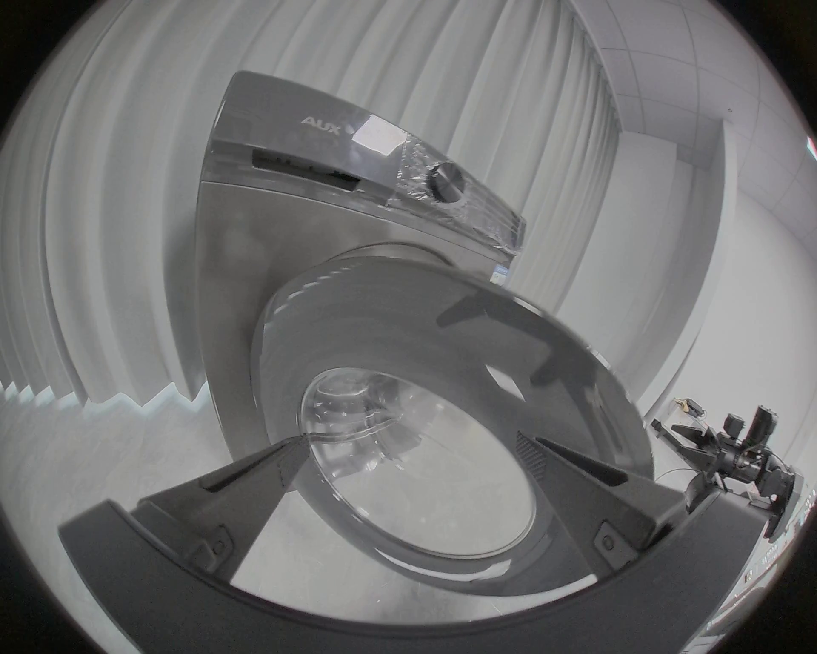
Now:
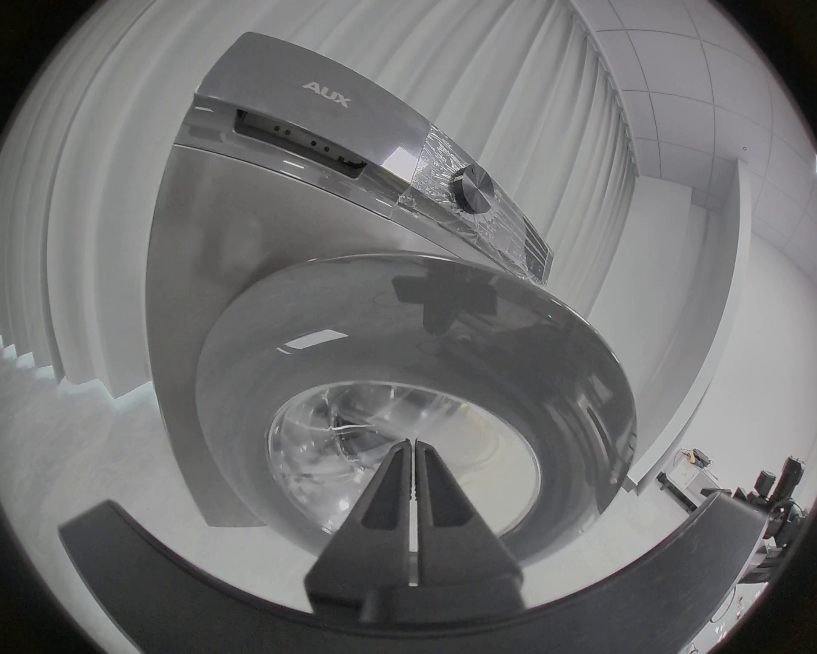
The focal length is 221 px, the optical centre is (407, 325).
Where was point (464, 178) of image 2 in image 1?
[438, 174]
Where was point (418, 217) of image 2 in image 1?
[402, 213]
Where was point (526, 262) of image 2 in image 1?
[499, 234]
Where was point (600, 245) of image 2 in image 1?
[584, 201]
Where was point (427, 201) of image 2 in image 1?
[409, 200]
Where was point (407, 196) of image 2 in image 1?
[393, 198]
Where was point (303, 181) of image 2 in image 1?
[308, 198]
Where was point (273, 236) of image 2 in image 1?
[292, 244]
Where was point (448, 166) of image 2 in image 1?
[424, 167]
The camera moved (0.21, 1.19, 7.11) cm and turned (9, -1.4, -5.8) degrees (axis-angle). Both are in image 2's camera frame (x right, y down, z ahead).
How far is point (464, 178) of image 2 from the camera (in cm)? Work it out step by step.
In image 1: (438, 174)
Lens distortion: too large to triangulate
Estimated depth ≈ 21.4 cm
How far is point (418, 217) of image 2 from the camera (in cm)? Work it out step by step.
In image 1: (402, 213)
Lens distortion: too large to triangulate
Estimated depth ≈ 22.1 cm
